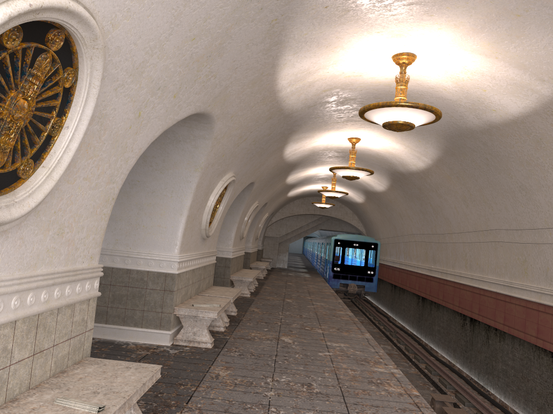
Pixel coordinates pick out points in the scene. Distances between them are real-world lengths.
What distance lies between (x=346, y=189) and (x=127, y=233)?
1398cm

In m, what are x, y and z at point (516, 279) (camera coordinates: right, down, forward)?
(4.27, 1.29, 8.52)

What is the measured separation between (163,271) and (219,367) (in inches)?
63.5

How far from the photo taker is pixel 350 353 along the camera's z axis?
23.3 ft

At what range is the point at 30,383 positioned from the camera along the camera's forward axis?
2970mm

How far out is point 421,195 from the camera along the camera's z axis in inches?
501

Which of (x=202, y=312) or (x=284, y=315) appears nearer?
(x=202, y=312)

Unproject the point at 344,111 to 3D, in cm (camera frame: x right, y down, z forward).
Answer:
(121, -170, 855)

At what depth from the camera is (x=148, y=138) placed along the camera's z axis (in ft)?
13.4

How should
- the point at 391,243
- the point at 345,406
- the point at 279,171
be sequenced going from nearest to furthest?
the point at 345,406
the point at 279,171
the point at 391,243

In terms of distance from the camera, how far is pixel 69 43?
244 cm

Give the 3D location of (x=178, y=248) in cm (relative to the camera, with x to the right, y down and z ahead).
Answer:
(-135, 57, 661)

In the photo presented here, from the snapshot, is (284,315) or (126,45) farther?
(284,315)

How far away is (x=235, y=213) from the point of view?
12470 millimetres

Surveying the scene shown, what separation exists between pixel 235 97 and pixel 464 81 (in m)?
3.11

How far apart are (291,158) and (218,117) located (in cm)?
644

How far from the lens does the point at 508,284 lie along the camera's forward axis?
875 cm

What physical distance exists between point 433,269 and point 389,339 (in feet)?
8.73

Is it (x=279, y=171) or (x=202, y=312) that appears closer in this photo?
(x=202, y=312)

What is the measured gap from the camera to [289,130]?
8729 millimetres

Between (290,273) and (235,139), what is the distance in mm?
17190

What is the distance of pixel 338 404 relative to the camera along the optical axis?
4.78 metres

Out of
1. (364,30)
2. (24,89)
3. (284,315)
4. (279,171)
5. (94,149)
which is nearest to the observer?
(24,89)
